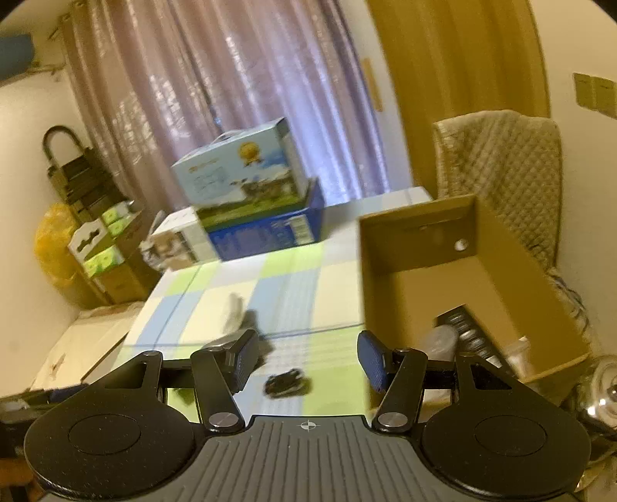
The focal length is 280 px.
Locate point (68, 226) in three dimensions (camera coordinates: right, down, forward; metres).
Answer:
(-1.423, -0.248, 1.280)

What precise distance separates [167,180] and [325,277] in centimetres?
162.4

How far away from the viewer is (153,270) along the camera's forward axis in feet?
4.639

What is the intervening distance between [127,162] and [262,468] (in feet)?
7.291

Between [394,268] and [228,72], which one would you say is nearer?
[394,268]

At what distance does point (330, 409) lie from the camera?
1.173 feet

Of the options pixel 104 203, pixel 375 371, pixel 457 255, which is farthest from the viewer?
pixel 104 203

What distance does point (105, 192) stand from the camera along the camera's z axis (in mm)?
1730

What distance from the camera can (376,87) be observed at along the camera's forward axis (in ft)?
3.001

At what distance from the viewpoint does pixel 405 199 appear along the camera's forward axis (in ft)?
2.428

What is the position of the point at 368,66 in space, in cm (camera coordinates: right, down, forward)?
(23.2, -75.2, 87.9)

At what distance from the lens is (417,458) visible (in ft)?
0.145

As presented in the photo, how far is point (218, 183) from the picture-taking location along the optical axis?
2.095 feet

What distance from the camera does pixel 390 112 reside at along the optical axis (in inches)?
32.05

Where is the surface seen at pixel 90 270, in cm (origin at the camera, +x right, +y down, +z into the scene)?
(-111.7, 1.3, 119.7)

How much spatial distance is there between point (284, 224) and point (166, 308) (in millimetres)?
374

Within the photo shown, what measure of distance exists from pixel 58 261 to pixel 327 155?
5.630ft

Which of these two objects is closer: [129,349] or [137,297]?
[129,349]

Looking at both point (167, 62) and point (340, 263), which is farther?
point (167, 62)

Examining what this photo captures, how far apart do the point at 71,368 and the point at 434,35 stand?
1974 mm

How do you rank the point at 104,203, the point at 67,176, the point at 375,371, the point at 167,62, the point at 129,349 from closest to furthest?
the point at 375,371 → the point at 129,349 → the point at 167,62 → the point at 67,176 → the point at 104,203

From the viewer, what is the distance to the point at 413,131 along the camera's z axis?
2.245 feet

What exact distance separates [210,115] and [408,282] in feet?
4.932
